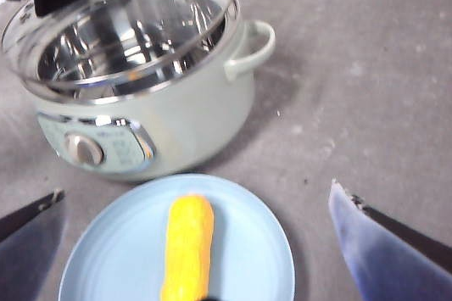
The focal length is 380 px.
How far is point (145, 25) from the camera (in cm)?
48.9
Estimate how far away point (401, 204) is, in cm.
35.1
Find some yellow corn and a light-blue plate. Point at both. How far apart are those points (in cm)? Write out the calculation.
Yellow corn: pixel (189, 236), depth: about 33.7 cm
Light-blue plate: pixel (114, 271), depth: about 35.6 cm
Difference across the image: about 8.0 cm
Depth difference = 35.6 - 33.7 = 1.9 cm
Distance = sqrt(difference across the image^2 + depth difference^2) = sqrt(8.0^2 + 1.9^2) = 8.2 cm
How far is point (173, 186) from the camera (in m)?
0.394
